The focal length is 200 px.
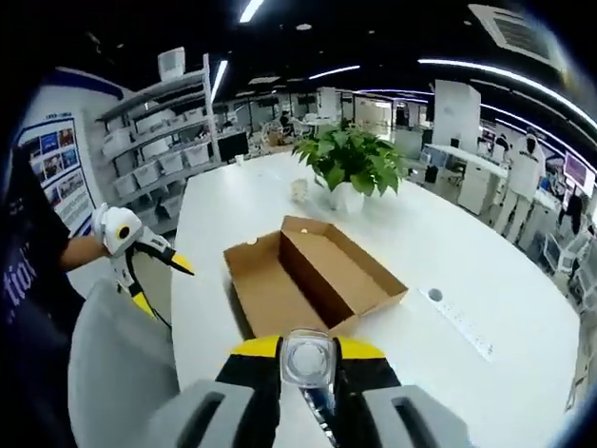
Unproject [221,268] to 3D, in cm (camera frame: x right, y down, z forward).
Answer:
(-21.6, 12.1, 52.4)

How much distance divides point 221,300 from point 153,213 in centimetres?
227.9

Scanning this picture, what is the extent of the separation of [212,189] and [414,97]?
20.089ft

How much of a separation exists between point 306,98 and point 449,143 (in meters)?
4.535

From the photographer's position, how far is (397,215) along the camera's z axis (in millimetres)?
699

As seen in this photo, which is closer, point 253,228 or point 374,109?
point 253,228

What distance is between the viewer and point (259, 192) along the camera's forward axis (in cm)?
96.8

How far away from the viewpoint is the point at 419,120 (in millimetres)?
4451

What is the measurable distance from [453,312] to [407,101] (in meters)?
6.384

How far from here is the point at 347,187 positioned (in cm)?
66.5

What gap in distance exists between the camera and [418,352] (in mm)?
274

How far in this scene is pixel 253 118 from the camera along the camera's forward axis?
19.170 ft

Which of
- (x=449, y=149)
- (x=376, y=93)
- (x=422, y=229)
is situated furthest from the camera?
(x=376, y=93)

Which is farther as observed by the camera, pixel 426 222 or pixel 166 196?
pixel 166 196

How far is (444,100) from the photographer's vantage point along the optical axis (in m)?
3.291

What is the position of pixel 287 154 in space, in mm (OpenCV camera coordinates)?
(-99, -612, 1690)

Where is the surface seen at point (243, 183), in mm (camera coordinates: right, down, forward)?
(-319, -243, 1131)

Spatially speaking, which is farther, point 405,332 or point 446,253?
point 446,253

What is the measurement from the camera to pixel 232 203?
894mm

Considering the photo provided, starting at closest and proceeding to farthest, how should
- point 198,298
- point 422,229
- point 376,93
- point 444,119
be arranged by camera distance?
point 198,298
point 422,229
point 444,119
point 376,93

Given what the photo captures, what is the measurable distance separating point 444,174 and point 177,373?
182.24 inches

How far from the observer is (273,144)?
5.387 meters

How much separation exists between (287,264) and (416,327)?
1.139 ft
